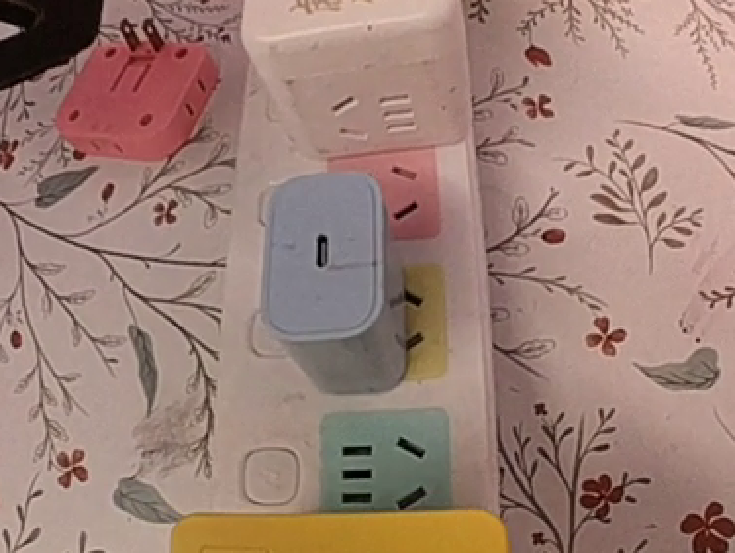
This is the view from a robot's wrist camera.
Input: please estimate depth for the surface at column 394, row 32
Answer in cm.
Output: 15.6 centimeters.
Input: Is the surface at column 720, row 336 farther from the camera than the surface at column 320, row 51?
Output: Yes.
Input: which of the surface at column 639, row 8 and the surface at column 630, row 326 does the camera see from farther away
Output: The surface at column 639, row 8.
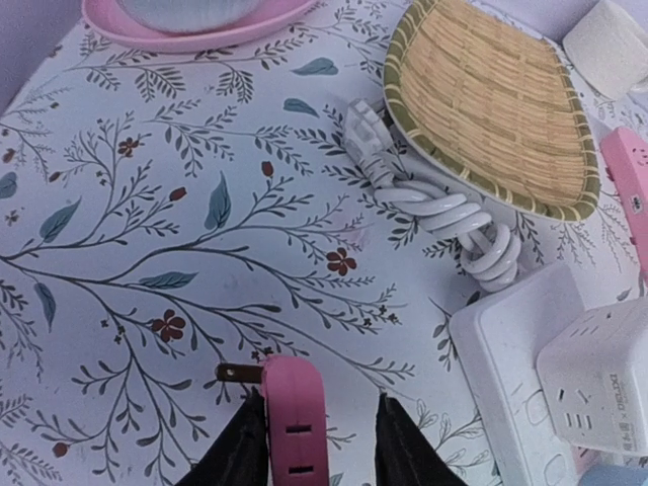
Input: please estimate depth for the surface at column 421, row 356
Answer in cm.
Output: 16.3 centimeters.
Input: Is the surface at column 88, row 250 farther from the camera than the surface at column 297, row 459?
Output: Yes.
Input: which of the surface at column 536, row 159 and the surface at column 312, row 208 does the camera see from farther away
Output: The surface at column 536, row 159.
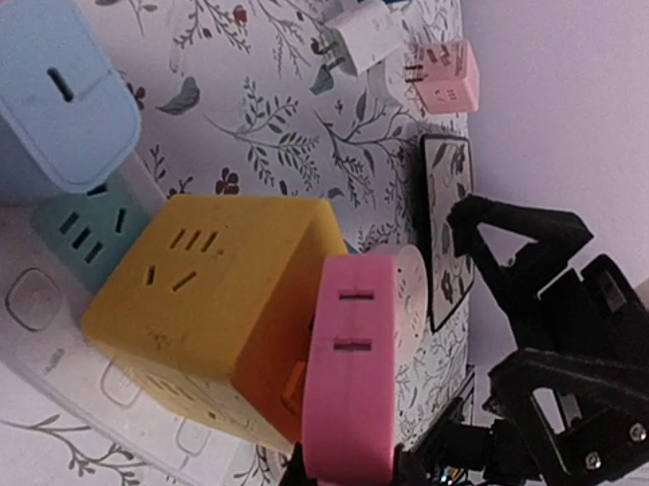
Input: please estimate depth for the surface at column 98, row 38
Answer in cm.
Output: 15.3 centimeters.
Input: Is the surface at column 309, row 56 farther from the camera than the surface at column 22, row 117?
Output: Yes.
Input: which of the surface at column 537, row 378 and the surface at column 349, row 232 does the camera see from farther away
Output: The surface at column 349, row 232.
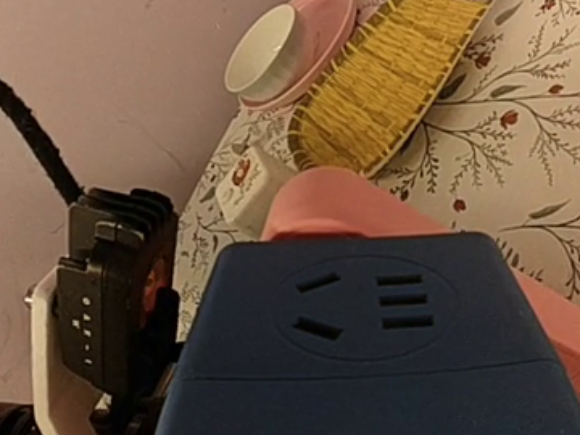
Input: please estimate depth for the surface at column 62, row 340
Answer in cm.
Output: 13.8 centimeters.
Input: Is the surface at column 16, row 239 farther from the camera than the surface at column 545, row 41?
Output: Yes.
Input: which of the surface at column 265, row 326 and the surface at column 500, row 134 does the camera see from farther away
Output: The surface at column 500, row 134.
